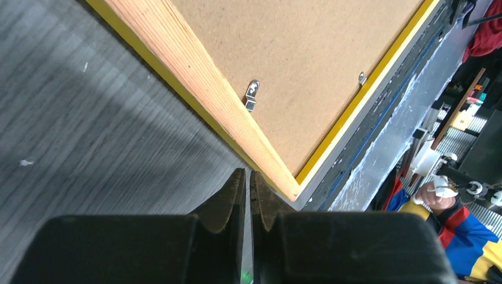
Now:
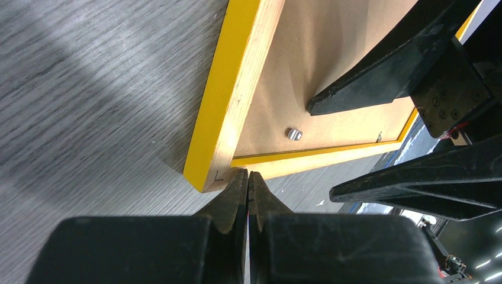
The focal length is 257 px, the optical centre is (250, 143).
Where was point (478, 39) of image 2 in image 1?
out of view
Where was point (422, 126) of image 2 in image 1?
[432, 54]
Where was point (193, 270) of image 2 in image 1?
on the gripper
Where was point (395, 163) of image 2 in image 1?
[394, 112]
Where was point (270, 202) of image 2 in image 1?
on the gripper
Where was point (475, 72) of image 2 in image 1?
out of view
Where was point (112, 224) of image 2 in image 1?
on the gripper
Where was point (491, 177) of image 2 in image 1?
out of view
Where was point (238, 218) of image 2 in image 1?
on the gripper
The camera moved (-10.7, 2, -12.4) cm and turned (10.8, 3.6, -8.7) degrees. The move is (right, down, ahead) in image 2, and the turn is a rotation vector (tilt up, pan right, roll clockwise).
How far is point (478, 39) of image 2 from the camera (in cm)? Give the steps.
Match in image 1: out of view, so can't triangulate
Depth ≈ 13.9 cm
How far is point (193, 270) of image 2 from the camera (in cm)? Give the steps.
Match in image 1: it moves with the camera, so can't triangulate
Depth ≈ 3.0 cm
